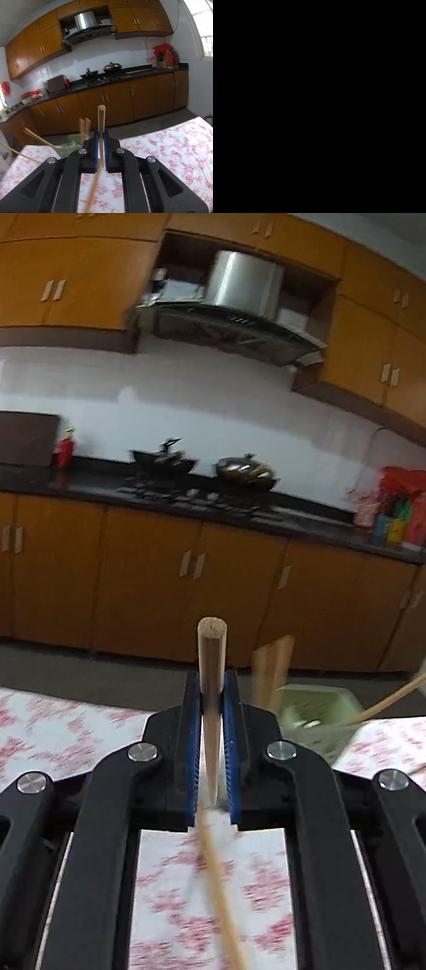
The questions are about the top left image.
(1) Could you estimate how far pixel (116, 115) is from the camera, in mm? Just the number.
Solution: 1525
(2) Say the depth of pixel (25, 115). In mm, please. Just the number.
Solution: 1401
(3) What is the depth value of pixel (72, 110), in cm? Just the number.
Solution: 148.9
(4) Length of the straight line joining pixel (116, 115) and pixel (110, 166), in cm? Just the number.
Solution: 146.9
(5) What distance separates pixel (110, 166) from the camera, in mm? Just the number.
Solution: 66
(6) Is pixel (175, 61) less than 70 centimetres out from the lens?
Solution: nope
